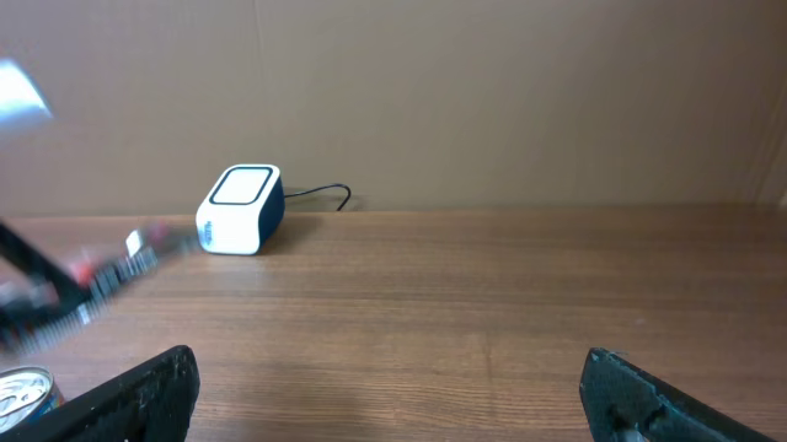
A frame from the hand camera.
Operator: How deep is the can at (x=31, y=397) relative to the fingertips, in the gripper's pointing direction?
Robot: About 13.6 cm.
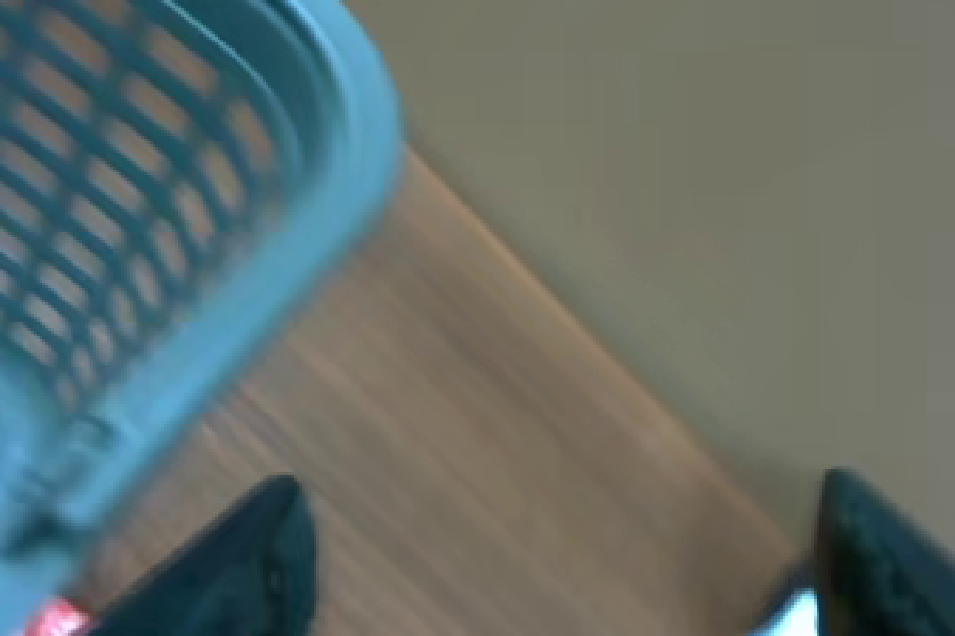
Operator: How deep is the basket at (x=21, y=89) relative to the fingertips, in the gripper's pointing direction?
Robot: About 24.5 cm.
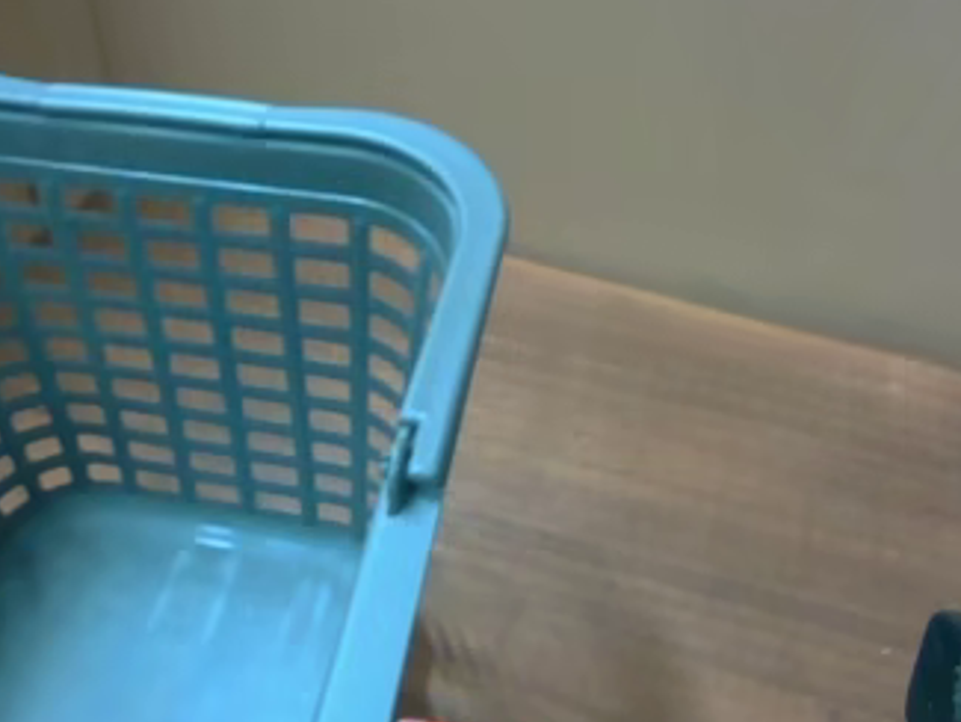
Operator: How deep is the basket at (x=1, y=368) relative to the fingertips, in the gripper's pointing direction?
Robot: About 35.4 cm.
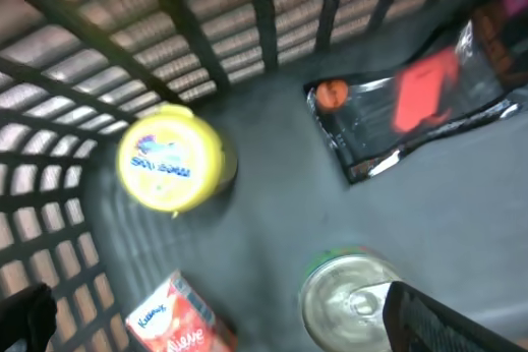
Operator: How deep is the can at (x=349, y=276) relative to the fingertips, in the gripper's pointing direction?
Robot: About 9.9 cm.
